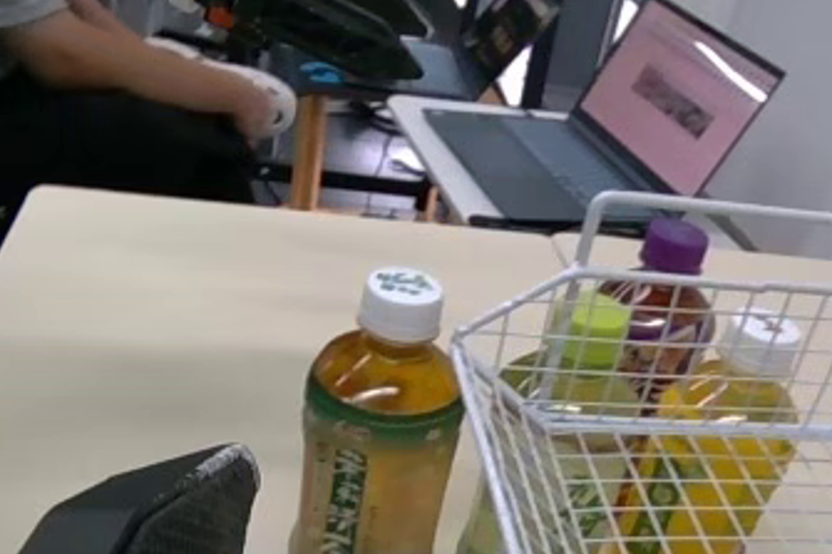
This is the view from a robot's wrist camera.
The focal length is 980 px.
A guess about which side of the laptop the white cap at (x=403, y=299) is on turned out correct. Which side was guessed, left or right?
=> left
To pass between the white cap at (x=403, y=299) and the laptop without going around either, which side of the laptop should the fingers skim past, right or left?
=> left
In a depth map coloured red for near and blue for far, would the laptop be redder than the white cap at (x=403, y=299)?
=> no
Dragging both straight at the camera, does the laptop reach it after the yellow bottle at (x=691, y=510)?
=> yes
Sliding a ruler held flat across the picture from its bottom edge upward, which of the laptop or the white cap at (x=403, y=299) does the ruler reach first?
=> the white cap
